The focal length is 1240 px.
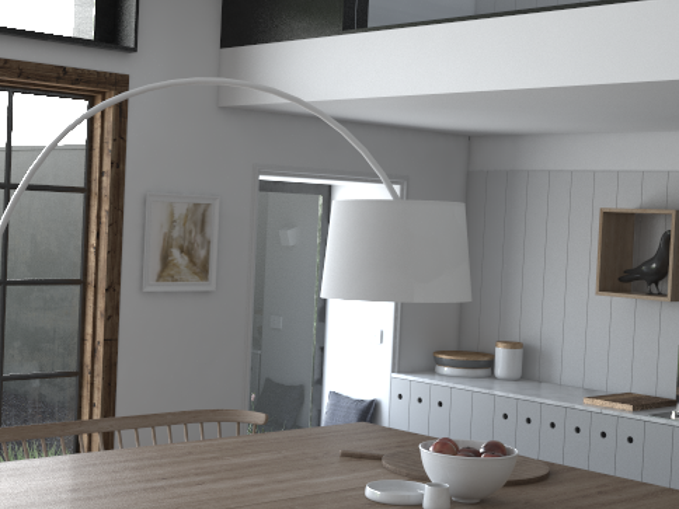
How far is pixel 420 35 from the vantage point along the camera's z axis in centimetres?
515

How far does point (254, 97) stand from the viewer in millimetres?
5934

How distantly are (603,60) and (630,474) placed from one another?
231 centimetres

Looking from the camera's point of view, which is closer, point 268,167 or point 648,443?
point 648,443

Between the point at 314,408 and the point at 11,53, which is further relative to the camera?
the point at 314,408

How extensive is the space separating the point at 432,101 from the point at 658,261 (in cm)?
163

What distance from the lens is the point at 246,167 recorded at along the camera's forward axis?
20.6 ft

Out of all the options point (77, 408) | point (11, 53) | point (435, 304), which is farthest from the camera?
point (435, 304)

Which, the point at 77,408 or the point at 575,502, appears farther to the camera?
the point at 77,408

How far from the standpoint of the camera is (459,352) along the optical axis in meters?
7.27

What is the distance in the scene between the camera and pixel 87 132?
5.81 meters

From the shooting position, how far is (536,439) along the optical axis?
6339 mm

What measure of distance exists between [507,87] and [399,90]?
1.92 feet

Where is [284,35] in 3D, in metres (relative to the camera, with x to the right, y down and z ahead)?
(-0.26, -1.02, 5.78)

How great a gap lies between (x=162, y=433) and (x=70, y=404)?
48 cm

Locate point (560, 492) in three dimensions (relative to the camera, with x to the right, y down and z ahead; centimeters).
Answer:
(73, 79, 410)

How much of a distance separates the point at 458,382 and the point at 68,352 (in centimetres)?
220

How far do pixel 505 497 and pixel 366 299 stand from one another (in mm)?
947

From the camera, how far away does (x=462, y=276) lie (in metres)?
3.58

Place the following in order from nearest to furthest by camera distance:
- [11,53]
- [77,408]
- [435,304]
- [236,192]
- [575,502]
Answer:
[575,502] < [11,53] < [77,408] < [236,192] < [435,304]

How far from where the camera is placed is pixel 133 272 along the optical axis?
586 centimetres

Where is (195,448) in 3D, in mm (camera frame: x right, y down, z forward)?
(-532, 719, 4598)

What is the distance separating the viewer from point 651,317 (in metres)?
6.51
